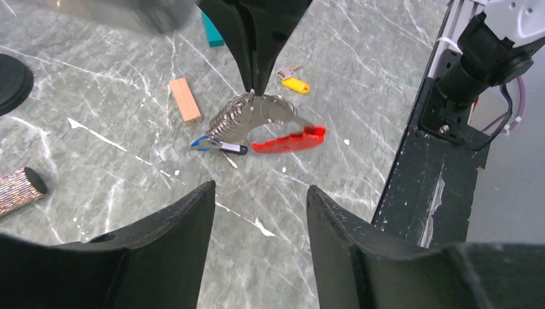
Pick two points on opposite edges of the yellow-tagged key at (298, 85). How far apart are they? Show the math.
Physical size: about 4.3 cm
Opposite edges: (284, 79), (309, 90)
Apparent size = sqrt((309 - 284)^2 + (90 - 79)^2) = 27 px
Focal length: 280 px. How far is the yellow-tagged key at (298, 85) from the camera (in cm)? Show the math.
Depth = focal length * physical size / apparent size = 280 * 4.3 / 27 = 44.6 cm
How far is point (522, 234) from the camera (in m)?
0.37
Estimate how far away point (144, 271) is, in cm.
6.7
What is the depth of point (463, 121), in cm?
44.0
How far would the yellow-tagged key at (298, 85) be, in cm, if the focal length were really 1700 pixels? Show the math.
Depth = focal length * physical size / apparent size = 1700 * 4.3 / 27 = 270.7 cm
